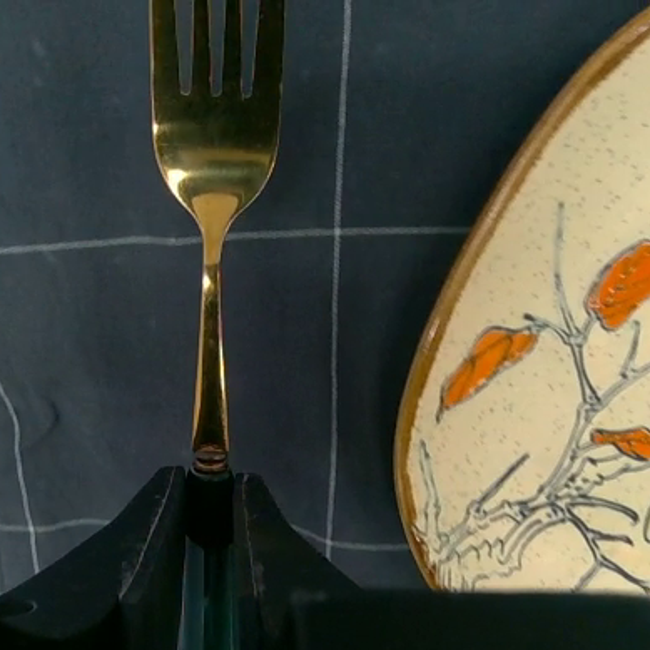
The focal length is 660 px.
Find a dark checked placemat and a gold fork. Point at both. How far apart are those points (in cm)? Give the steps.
Dark checked placemat: pixel (62, 249), depth ~ 16.9 cm
Gold fork: pixel (214, 141), depth ~ 12.4 cm
Difference across the image ~ 4.2 cm
Depth difference = 16.9 - 12.4 = 4.5 cm
Total distance = sqrt(difference across the image**2 + depth difference**2) = sqrt(4.2**2 + 4.5**2) = 6.2 cm
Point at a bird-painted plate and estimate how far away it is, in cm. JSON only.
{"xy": [585, 446], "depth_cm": 16.9}
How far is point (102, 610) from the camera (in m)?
0.071
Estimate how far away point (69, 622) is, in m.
0.066
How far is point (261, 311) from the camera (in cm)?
17.1
